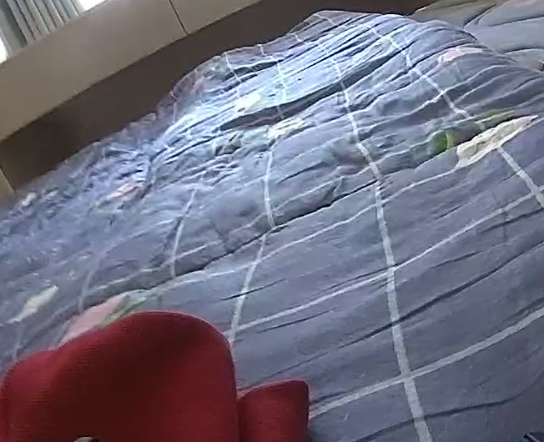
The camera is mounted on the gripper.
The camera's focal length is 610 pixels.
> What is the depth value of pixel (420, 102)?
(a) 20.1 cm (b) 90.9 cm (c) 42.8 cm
c
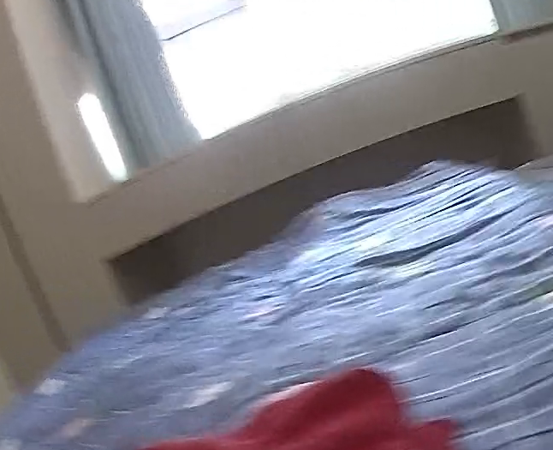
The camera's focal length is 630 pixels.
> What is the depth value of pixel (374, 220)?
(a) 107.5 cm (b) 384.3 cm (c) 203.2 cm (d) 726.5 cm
a
